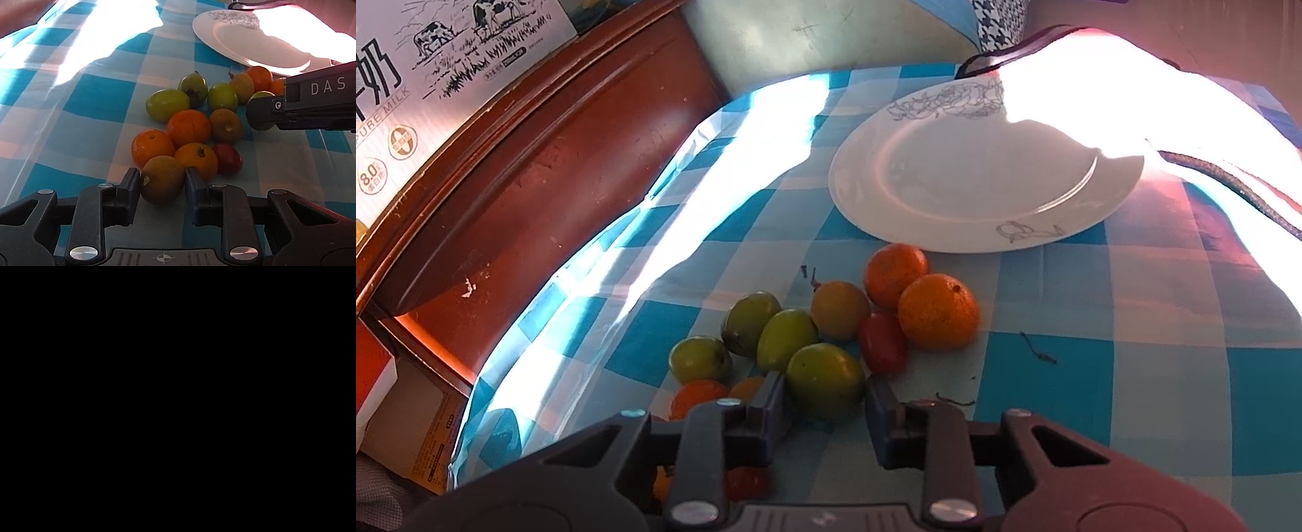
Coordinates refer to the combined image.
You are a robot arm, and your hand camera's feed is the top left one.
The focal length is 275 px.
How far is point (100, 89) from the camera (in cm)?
25.7
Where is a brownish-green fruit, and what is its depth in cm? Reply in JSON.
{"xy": [162, 179], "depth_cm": 14.0}
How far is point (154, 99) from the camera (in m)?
0.224
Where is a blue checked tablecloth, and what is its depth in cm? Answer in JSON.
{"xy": [54, 111], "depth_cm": 22.8}
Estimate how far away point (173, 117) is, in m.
0.206
